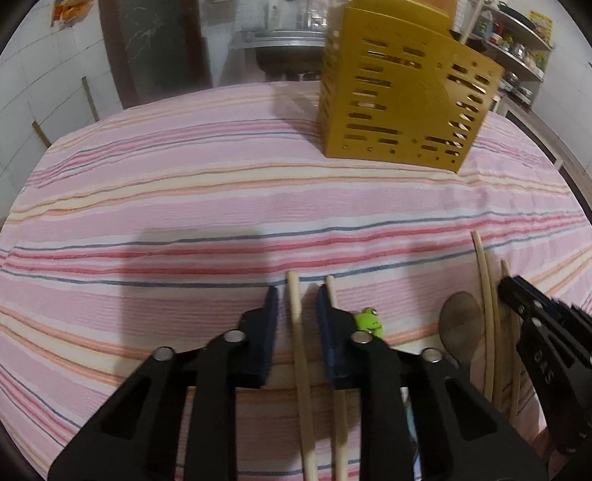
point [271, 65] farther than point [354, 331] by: 677 mm
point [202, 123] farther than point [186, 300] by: 97 mm
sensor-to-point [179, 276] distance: 124 mm
